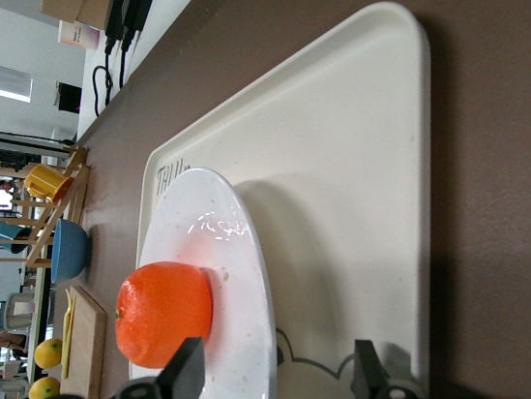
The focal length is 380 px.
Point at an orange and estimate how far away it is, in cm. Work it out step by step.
Location: (163, 308)
Endpoints: (116, 314), (212, 314)
Apparent span = 212 − 116 = 96 px
True span ≈ 6.0 cm
Depth = focal length × true span / apparent span = 380 × 6.0 / 96 = 23.8 cm
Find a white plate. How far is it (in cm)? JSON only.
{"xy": [200, 228], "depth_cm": 26.5}
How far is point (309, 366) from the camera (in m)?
0.193
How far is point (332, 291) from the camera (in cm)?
18.6
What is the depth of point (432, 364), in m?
0.142
